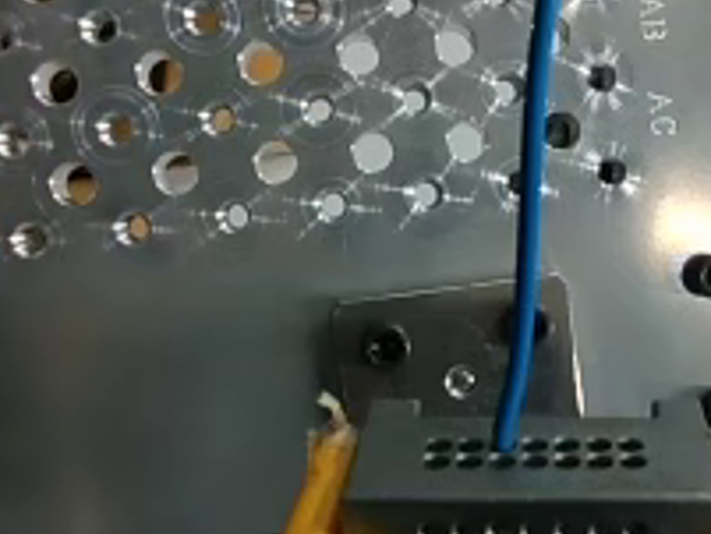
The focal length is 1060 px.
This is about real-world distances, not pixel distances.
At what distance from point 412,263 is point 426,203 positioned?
1.3 cm

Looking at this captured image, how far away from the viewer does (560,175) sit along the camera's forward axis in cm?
22.6

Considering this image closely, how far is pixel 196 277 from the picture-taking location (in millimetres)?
228

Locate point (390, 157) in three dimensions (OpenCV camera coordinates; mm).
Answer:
(7, -23, 226)

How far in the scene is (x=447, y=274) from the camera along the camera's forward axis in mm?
227

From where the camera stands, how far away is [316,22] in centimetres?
22.4

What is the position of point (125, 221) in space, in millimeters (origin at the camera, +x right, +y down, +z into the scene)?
(-46, -9, 228)

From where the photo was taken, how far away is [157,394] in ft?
0.75

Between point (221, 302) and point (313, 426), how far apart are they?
1.27 inches

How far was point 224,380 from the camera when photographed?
0.23 metres

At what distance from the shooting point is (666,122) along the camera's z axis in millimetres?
225

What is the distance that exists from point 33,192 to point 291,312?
0.183 ft

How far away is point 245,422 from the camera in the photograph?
0.23m

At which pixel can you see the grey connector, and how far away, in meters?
(525,486), 0.113 meters

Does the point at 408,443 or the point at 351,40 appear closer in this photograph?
the point at 408,443

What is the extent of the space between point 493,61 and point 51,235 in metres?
0.10

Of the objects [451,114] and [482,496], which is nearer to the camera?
[482,496]
